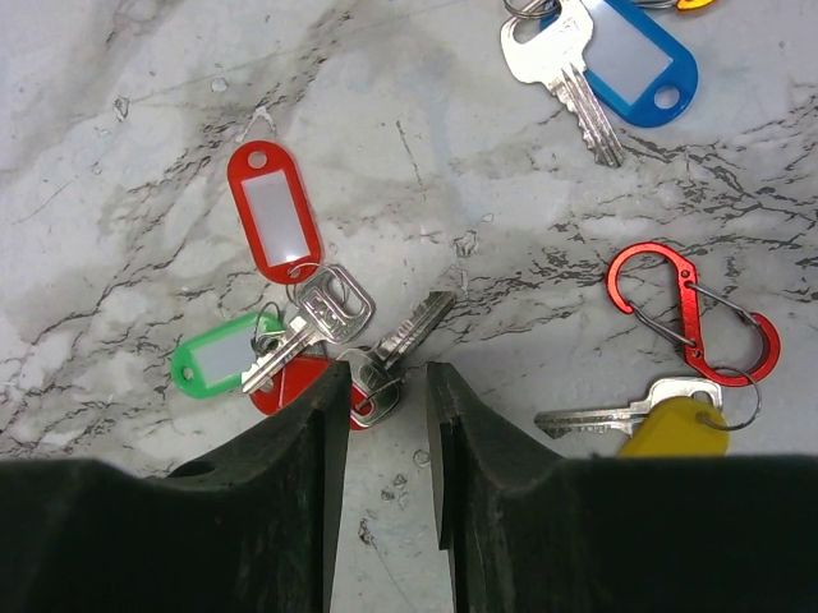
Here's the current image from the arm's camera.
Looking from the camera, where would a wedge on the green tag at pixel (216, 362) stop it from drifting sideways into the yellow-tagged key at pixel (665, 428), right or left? right
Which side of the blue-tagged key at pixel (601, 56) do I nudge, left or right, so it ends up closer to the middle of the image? right
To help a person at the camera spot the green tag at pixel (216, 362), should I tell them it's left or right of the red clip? left
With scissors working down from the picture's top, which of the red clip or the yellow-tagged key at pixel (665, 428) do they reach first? the red clip
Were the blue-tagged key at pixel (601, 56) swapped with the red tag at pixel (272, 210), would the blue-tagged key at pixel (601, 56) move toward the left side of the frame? yes
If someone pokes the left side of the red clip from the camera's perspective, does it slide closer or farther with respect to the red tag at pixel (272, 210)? farther
